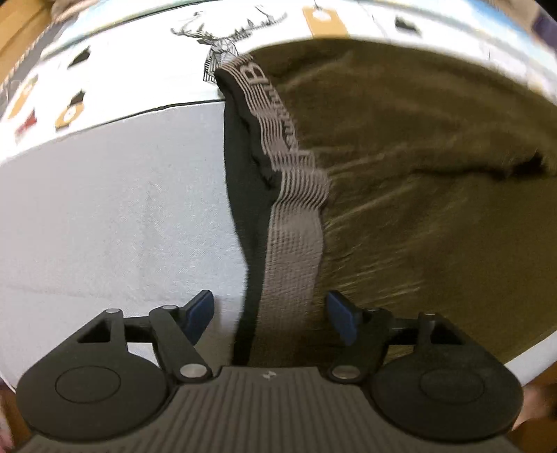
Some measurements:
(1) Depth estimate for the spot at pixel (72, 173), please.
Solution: That's 21.9 centimetres.
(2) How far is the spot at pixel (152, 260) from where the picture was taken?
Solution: Looks like 19.3 centimetres.
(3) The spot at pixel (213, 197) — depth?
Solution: Looks like 20.6 centimetres.
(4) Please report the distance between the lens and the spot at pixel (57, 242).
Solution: I'd say 19.7 centimetres.
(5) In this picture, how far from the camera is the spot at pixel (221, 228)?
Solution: About 19.9 centimetres from the camera.
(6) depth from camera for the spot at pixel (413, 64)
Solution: Depth: 25.1 centimetres.
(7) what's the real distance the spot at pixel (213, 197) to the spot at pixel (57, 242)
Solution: Looks like 17.4 centimetres.
